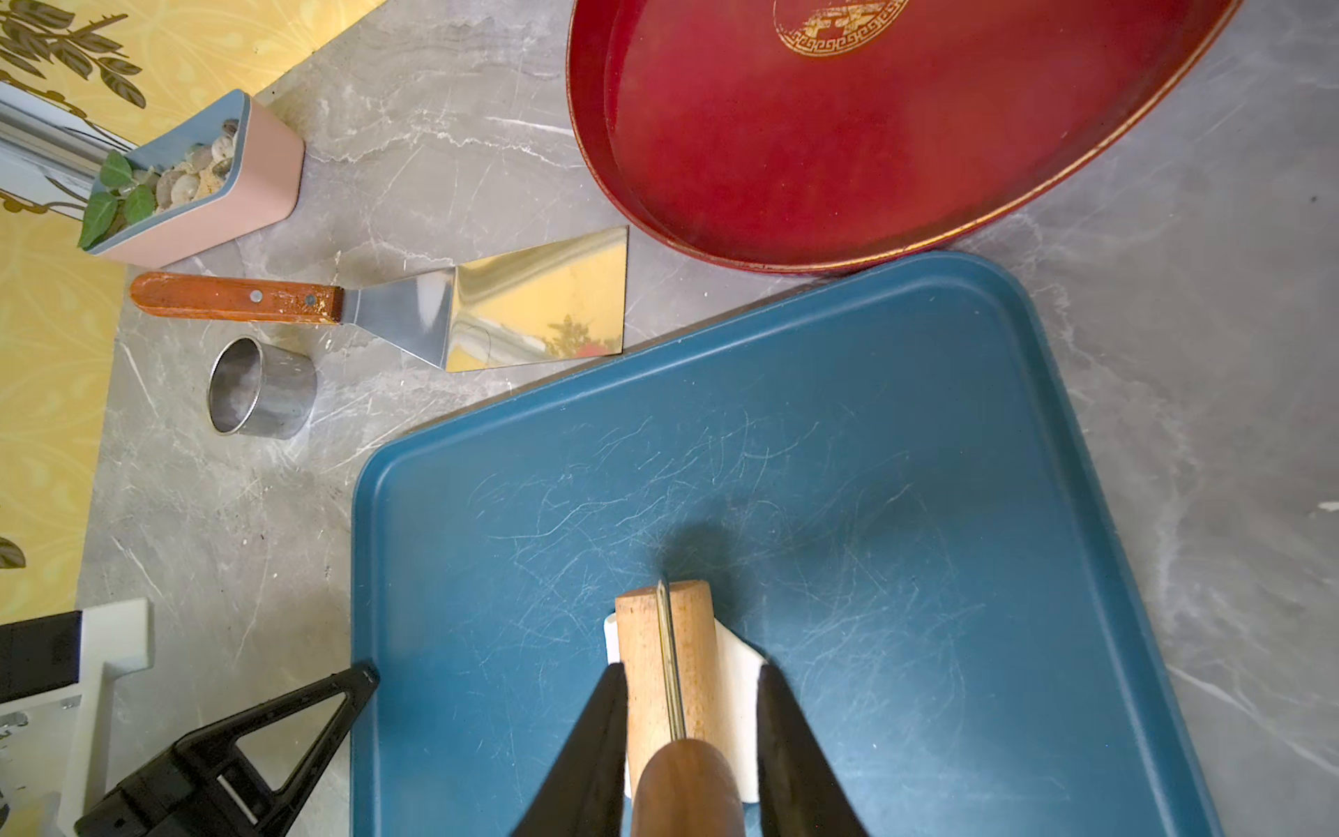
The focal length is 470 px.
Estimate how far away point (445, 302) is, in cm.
30.1
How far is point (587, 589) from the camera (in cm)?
23.0
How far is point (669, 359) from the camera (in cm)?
23.2
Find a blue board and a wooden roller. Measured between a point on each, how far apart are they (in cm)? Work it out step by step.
Blue board: pixel (834, 455), depth: about 19.8 cm
Wooden roller: pixel (690, 594), depth: about 18.3 cm
Gap across the image: about 7.8 cm
Depth gap = 19.8 - 18.3 = 1.5 cm
Distance = sqrt(gap across the image^2 + depth gap^2) = sqrt(7.8^2 + 1.5^2) = 7.9 cm
